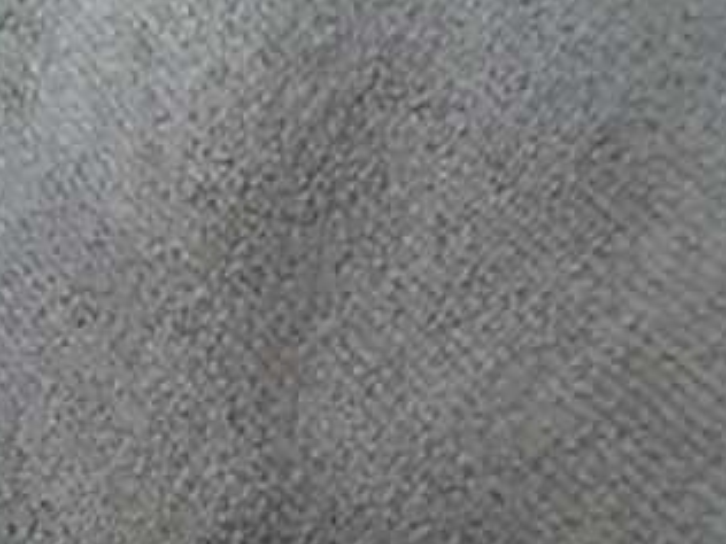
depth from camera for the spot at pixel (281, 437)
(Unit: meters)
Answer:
It's 0.114m away.
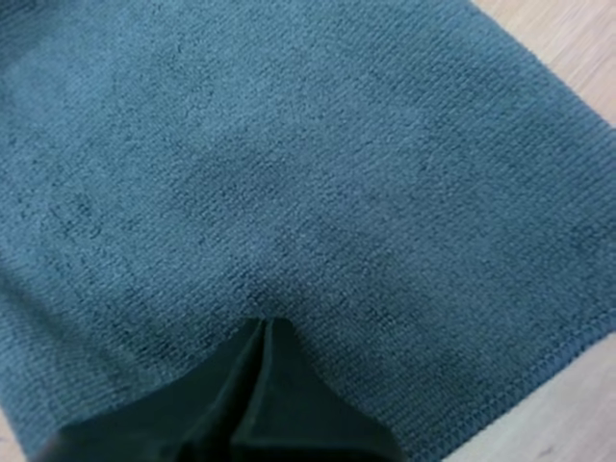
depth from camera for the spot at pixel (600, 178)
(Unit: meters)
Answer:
It's 0.104m away.
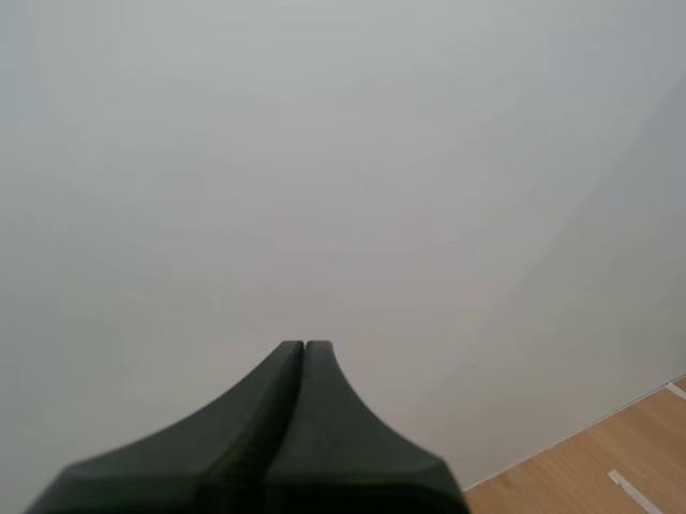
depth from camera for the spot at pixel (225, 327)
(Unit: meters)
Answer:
It's 0.295m away.
